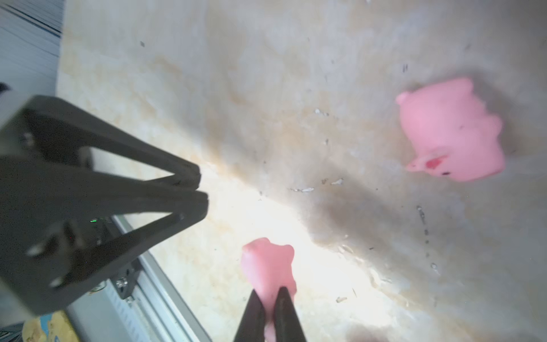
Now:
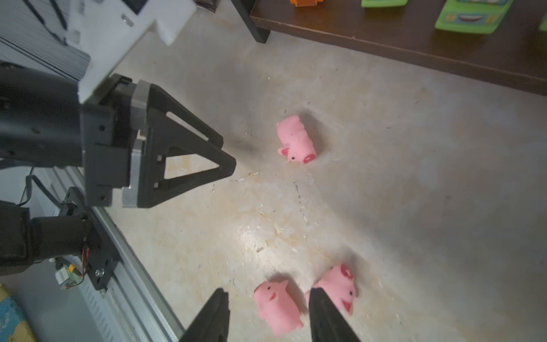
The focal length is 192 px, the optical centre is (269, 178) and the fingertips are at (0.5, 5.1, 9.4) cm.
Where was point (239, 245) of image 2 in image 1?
[305, 286]
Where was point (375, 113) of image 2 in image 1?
out of view
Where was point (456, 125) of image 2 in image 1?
out of view
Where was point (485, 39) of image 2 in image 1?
out of view
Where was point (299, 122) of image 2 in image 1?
[472, 96]
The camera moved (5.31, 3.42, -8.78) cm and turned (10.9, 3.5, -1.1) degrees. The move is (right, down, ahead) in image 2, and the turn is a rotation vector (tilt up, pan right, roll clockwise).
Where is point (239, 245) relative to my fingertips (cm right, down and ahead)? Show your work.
Match in image 1: (305, 286)
Lens distortion: small
Corrected for the turn = (305, 286) rotated by (-10.9, -3.5, 1.1) degrees = (294, 340)
Disparity in y = 340 - 245 = 95 px
Pixels from centre = 340 - 178 = 162 px
Depth = (focal length * move down - pixels from centre * move ahead) / disparity = (192 * 3.42 - 162 * (-8.78)) / 95 = (656.64 - (-1422.36)) / 95 = 2079 / 95 = 21.9 cm
Right of the camera ≈ -3.5 cm
Down from the camera ≈ 7.1 cm
From the fingertips = (right, down, depth) - fingertips = (-3.5, 7.1, 21.9) - (0.5, 5.1, 9.4) = (-4.0, 2.0, 12.5) cm
Between the fingers? no
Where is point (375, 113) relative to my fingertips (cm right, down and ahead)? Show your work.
Match in image 1: out of view, so can't triangulate
Depth ≈ 17.2 cm
Right of the camera ≈ 9.5 cm
Down from the camera ≈ -5.5 cm
From the fingertips = (right, down, depth) - fingertips = (9.5, -5.5, 17.2) - (0.5, 5.1, 9.4) = (9.0, -10.6, 7.8) cm
Between the fingers? no
